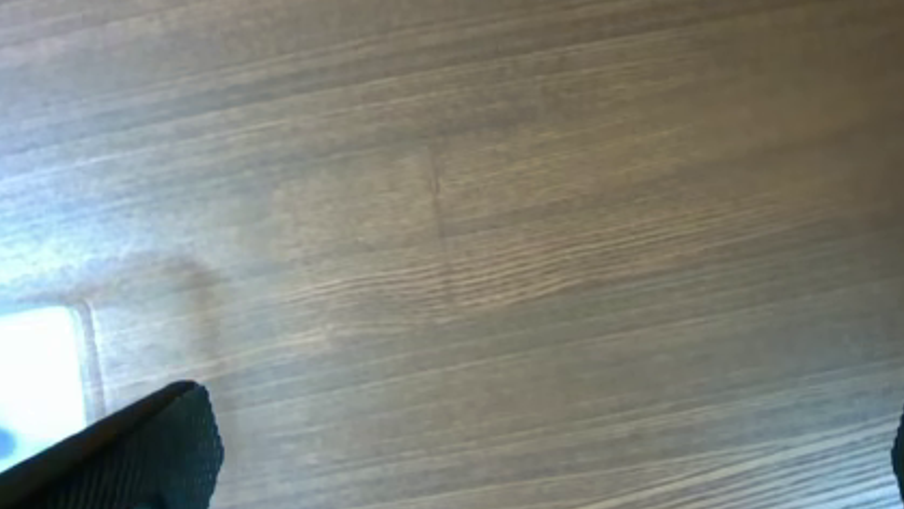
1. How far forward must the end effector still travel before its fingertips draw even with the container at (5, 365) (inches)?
9.2 in
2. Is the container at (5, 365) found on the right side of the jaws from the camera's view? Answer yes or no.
No
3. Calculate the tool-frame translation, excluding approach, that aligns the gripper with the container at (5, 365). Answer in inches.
Left: 12.3 in, down: 7.7 in
